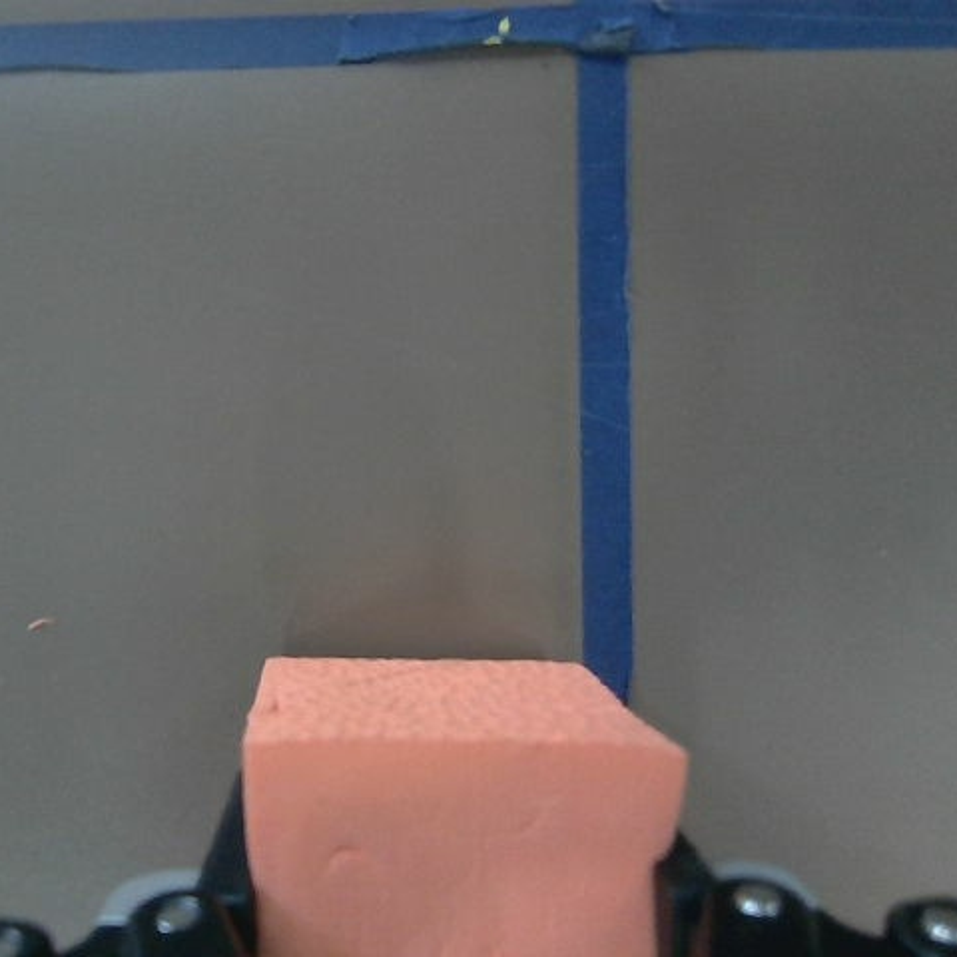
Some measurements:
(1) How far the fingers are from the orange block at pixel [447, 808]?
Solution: roughly 41mm
